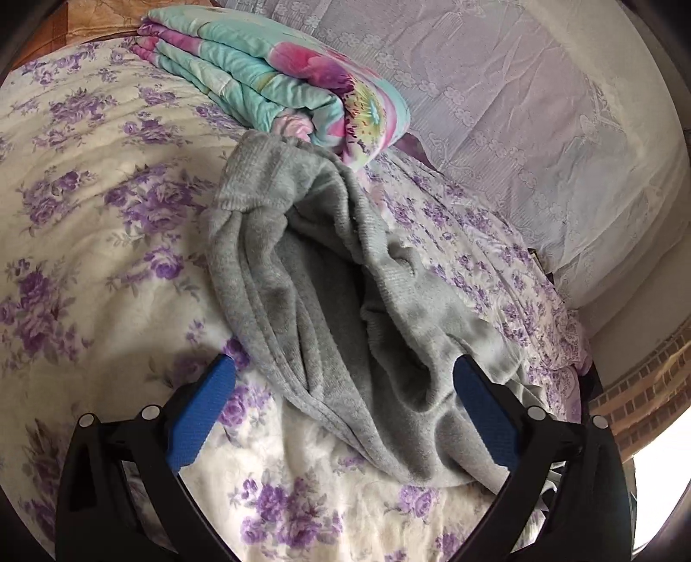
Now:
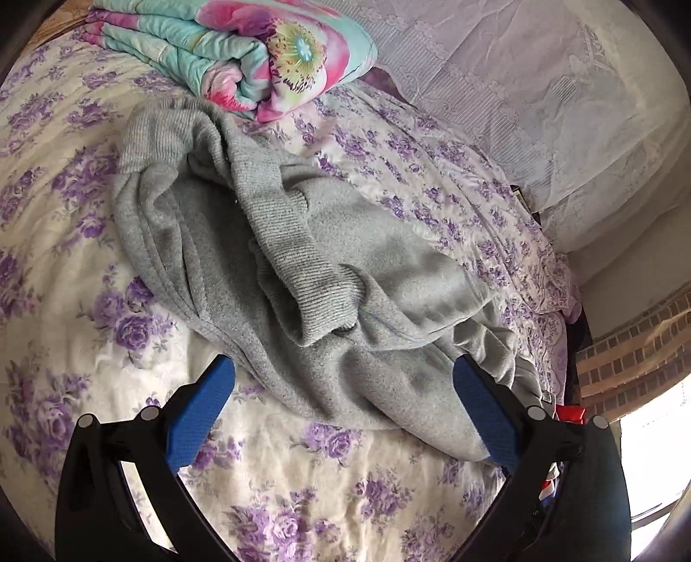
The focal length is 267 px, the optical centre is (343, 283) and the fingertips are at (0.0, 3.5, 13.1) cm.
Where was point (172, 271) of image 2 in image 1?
[284, 339]
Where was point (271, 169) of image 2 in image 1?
[382, 235]
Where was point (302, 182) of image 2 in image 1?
[403, 251]
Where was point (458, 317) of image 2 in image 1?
[504, 377]
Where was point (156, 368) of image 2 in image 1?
[254, 445]
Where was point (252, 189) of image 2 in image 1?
[378, 255]
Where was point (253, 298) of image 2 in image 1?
[360, 367]
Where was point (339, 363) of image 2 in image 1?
[437, 426]
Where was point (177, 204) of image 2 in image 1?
[279, 259]
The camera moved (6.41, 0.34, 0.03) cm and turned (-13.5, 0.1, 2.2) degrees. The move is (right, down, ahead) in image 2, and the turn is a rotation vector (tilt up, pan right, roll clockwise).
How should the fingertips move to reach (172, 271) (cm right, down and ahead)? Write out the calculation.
Match in image 1: (284, 339)
Lens distortion: too large to triangulate
Estimated depth: about 11.7 cm
Right of the camera: about -8.8 cm
Down from the camera: about -0.7 cm
From the fingertips = (right, down, depth) - fingertips = (-8.8, -0.7, 11.7) - (0.0, 3.5, 13.1) = (-8.8, -4.2, -1.4) cm
If I closed now, would that point be between the fingertips? no
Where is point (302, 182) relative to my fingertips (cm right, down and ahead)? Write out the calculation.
Match in image 1: (403, 251)
Lens distortion: small
Without the rotation = (403, 251) rotated by (13.5, -0.1, -2.2) degrees = (403, 182)
Shift in x = 403 - 302 = 101 px
Pixels from centre = 403 - 343 = 60 px
Depth = (focal length * move right - pixels from centre * move ahead) / shift = (267 * 6.41 - 60 * 0.03) / 101 = (1711.47 - 1.8) / 101 = 1709.67 / 101 = 16.9 cm
Right of the camera: about -2.7 cm
Down from the camera: about -6.8 cm
From the fingertips = (right, down, depth) - fingertips = (-2.7, -6.8, 16.9) - (0.0, 3.5, 13.1) = (-2.7, -10.3, 3.8) cm
If I closed now, would that point be between the fingertips? no
